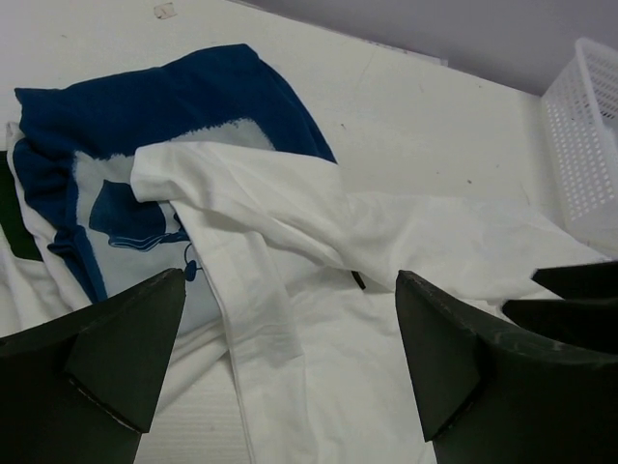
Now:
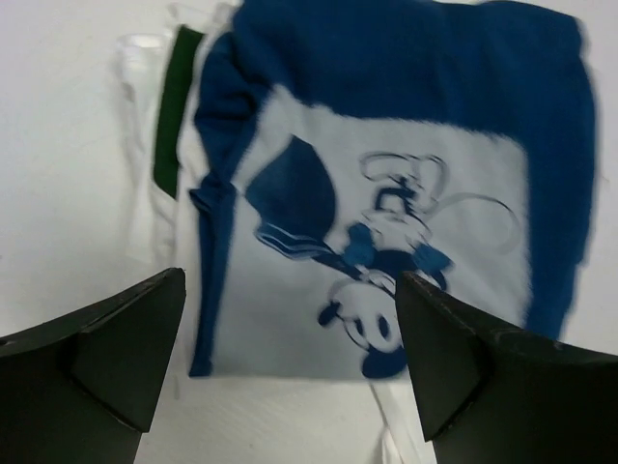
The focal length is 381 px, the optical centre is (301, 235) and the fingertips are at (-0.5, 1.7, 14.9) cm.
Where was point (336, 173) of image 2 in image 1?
[148, 190]
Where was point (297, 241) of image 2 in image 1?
[145, 241]
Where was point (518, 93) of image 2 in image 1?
[232, 92]
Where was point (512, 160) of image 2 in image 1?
[251, 129]
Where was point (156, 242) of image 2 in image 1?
[42, 298]
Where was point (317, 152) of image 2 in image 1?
[128, 183]
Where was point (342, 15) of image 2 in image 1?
[97, 95]
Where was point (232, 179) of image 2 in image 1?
[75, 223]
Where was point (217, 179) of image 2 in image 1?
[65, 230]
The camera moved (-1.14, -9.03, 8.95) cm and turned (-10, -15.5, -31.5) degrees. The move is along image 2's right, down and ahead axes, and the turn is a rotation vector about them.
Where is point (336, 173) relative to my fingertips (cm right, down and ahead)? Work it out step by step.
In image 1: (148, 190)
Lens distortion: small
Corrected for the turn = (148, 190) rotated by (10, 15.5, 31.5) degrees = (312, 81)
Parallax in y = 81 − 173 = -92 px
Pixels from centre = 81 − 235 = -154 px
Depth = (focal length × move down − pixels from centre × move ahead) ÷ parallax = (381 × (-9.03) − (-154) × 8.95) ÷ (-92) = (-3440.43 − (-1378.3)) ÷ (-92) = -2062.13 ÷ (-92) = 22.4 cm
Right of the camera = (x − centre x) × depth ÷ focal length = (336 − 301) × 22.4 ÷ 381 = 2.1 cm
Down from the camera = (y − centre y) × depth ÷ focal length = (173 − 235) × 22.4 ÷ 381 = -3.6 cm
From the fingertips = (right, down, depth) − fingertips = (2.1, -3.6, 22.4) − (-0.5, 1.7, 14.9) = (2.6, -5.3, 7.5) cm
If I closed now, would that point be between the fingertips? no
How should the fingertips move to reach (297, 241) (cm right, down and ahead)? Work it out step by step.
In image 1: (145, 241)
Lens distortion: small
Corrected for the turn = (145, 241) rotated by (10, 15.5, 31.5) degrees = (285, 126)
Parallax in y = 126 − 241 = -115 px
Pixels from centre = 126 − 235 = -109 px
Depth = (focal length × move down − pixels from centre × move ahead) ÷ parallax = (381 × (-9.03) − (-109) × 8.95) ÷ (-115) = (-3440.43 − (-975.55)) ÷ (-115) = -2464.88 ÷ (-115) = 21.4 cm
Right of the camera = (x − centre x) × depth ÷ focal length = (297 − 301) × 21.4 ÷ 381 = -0.2 cm
Down from the camera = (y − centre y) × depth ÷ focal length = (241 − 235) × 21.4 ÷ 381 = 0.3 cm
From the fingertips = (right, down, depth) − fingertips = (-0.2, 0.3, 21.4) − (-0.5, 1.7, 14.9) = (0.3, -1.4, 6.5) cm
If I closed now, would that point be between the fingertips? no
